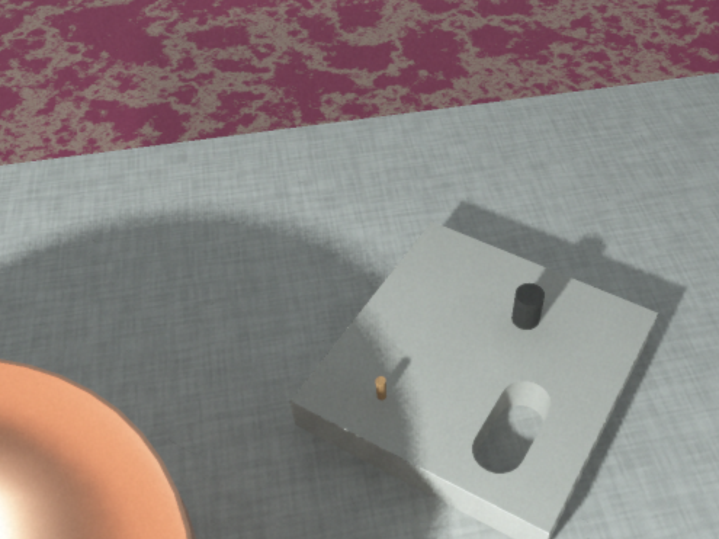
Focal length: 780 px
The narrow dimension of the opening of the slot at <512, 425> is 0.029 m.
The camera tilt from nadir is 42°.
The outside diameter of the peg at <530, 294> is 0.017 m.
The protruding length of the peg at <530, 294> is 0.023 m.
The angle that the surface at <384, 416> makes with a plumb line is 90°.
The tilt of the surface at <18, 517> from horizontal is 40°.
